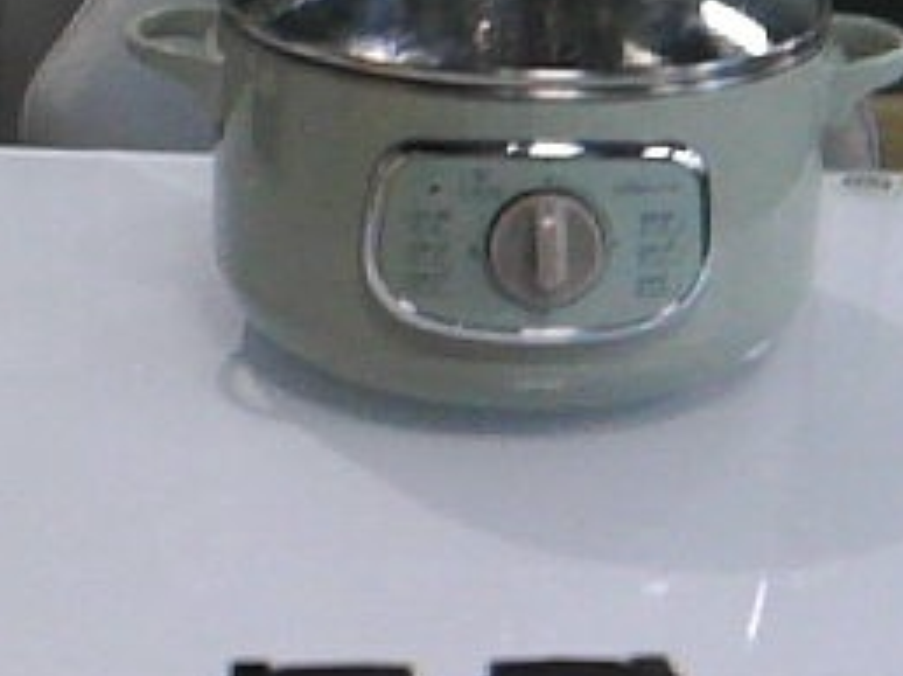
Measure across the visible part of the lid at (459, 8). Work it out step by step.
Real size ≈ 22.8 cm
Edges: (225, 8), (827, 8)
Size in the image = 827 - 225 = 602 px
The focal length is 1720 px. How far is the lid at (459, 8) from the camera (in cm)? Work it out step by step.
Distance from the camera = focal length · real size / size in the image = 1720 · 22.8 / 602 = 65.1 cm
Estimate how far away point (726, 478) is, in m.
0.615
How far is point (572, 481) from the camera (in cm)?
60.9
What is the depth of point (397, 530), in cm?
57.8
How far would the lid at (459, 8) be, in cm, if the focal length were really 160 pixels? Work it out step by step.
Distance from the camera = focal length · real size / size in the image = 160 · 22.8 / 602 = 6.1 cm
